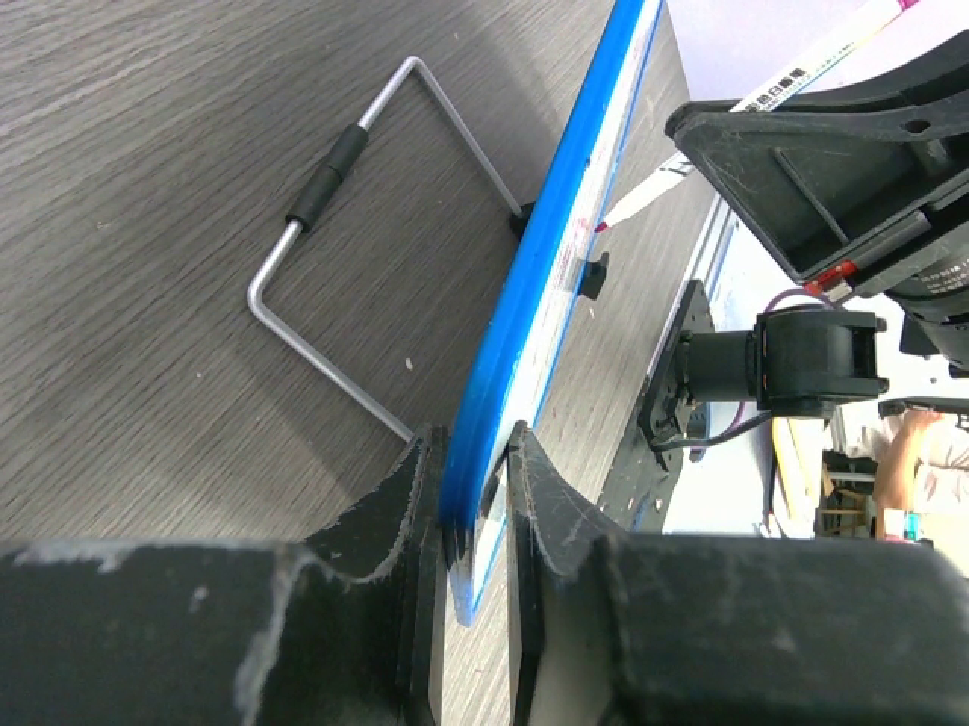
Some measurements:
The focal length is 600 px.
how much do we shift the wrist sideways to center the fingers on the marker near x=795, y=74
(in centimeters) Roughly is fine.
12 right
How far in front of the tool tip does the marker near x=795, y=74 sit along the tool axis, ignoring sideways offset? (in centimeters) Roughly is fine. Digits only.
13
